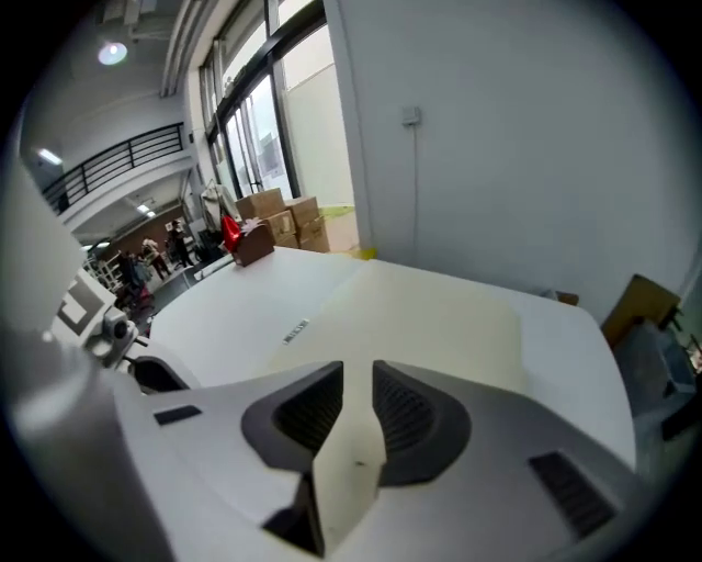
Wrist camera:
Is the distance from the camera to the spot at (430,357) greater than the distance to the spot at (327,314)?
No.
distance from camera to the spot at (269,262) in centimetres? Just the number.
57.7
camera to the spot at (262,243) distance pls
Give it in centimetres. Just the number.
61.7
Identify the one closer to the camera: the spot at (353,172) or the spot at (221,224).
spot at (353,172)
